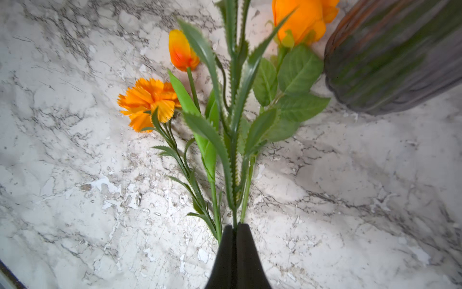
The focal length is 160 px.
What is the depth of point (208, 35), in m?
0.209
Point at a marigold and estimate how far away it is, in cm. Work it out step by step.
Location: (151, 94)
Edge pixels: (124, 114), (173, 90)
Apparent size = √((173 - 124)² + (114 - 90)²) = 55 px
True size ≈ 5.9 cm
Distance from the camera = focal length × true size / apparent size = 160 × 5.9 / 55 = 17.2 cm
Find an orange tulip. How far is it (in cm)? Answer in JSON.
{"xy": [183, 56], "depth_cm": 17.8}
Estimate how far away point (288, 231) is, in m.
0.179
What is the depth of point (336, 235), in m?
0.172
